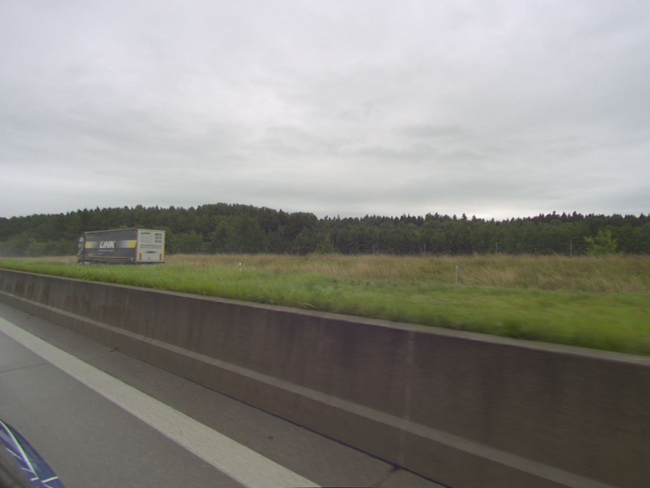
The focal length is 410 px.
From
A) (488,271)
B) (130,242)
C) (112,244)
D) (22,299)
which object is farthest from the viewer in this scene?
(112,244)

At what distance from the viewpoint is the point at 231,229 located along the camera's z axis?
7526cm

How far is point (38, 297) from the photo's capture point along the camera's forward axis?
931cm

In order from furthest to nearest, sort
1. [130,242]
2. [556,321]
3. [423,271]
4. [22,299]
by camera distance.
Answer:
[130,242] > [423,271] > [22,299] > [556,321]

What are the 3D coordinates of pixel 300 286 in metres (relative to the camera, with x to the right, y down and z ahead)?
(-0.39, 0.66, 6.42)

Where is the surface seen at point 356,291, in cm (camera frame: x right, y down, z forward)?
(44, 65, 564)

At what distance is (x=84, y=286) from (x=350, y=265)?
28.2 metres

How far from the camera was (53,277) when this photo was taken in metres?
9.27

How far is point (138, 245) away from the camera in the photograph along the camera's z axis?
35812 mm

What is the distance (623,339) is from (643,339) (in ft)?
0.31

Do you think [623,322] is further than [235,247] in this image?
No

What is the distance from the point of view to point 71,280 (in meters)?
8.32

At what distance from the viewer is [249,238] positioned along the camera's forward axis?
217ft

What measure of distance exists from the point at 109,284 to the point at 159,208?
3034cm

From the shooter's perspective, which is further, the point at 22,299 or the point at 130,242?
the point at 130,242

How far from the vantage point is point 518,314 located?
11.0ft

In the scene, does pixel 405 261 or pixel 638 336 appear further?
pixel 405 261

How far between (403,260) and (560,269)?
12175 mm

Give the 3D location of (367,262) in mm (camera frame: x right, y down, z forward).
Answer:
(3637, 1493, 34347)

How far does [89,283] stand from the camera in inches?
299

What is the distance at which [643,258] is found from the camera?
884 inches

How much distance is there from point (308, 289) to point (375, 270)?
2559cm

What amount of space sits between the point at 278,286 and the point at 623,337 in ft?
16.3
